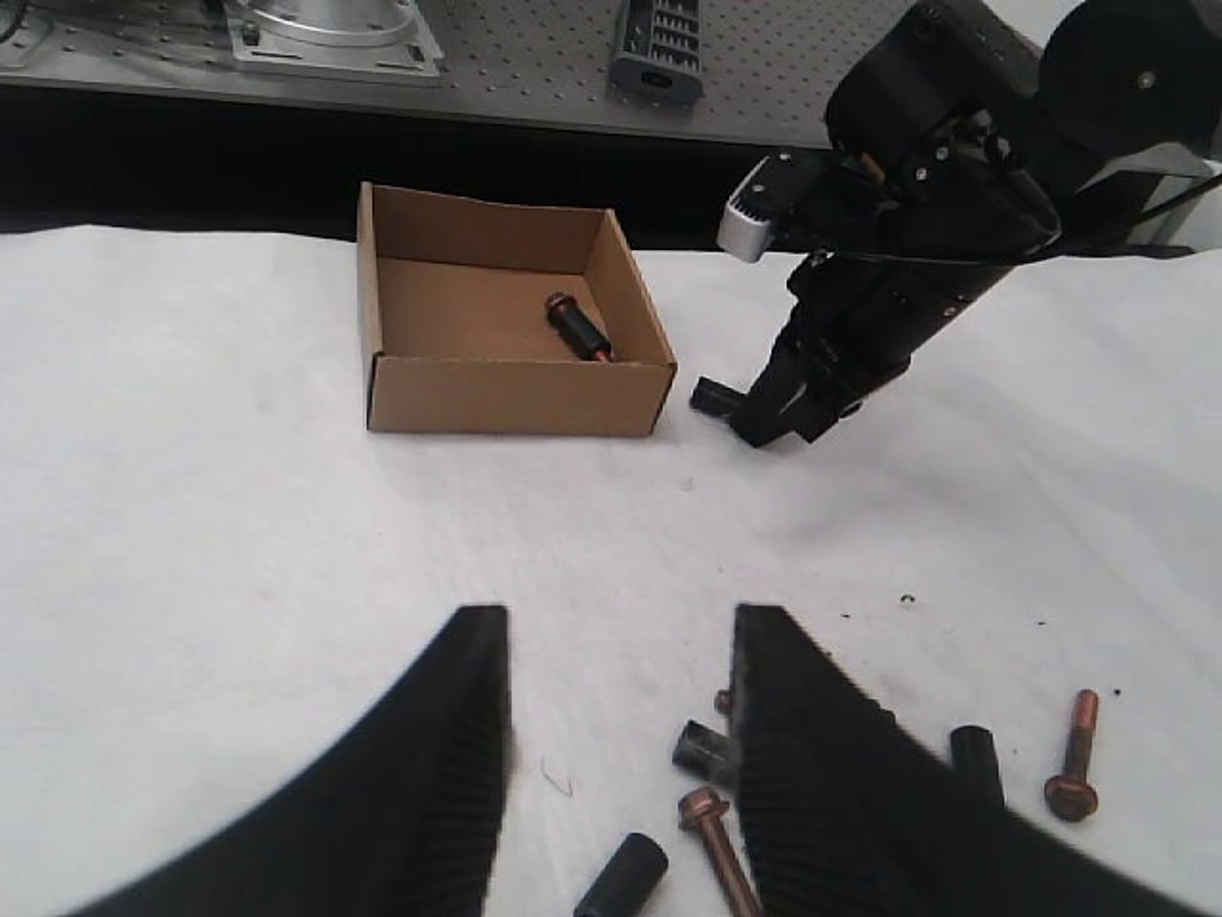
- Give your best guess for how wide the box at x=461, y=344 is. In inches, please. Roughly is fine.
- 6in.
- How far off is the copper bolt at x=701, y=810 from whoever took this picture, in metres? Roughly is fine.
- 0.35m.
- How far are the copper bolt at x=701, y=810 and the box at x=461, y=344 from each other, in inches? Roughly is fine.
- 11in.
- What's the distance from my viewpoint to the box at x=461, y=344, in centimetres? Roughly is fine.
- 52cm.
